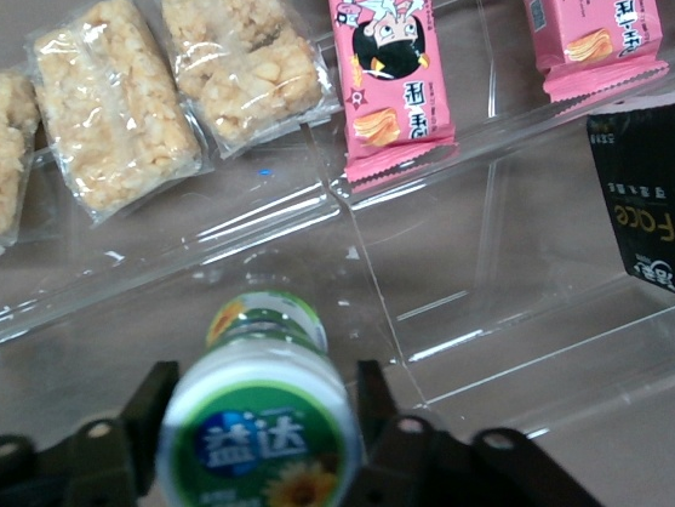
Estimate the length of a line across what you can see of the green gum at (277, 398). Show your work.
Physical size ≈ 4.7 cm
Edge pixels: (171, 398), (348, 398)
Size in the image = 348 - 171 = 177 px
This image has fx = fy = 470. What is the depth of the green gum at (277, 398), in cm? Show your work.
Depth = focal length · physical size / size in the image = 470 · 4.7 / 177 = 12.5 cm
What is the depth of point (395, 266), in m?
0.29
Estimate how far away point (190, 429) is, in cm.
12.0
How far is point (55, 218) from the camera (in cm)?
28.0
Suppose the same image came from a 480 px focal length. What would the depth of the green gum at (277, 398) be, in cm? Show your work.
Depth = focal length · physical size / size in the image = 480 · 4.7 / 177 = 12.7 cm
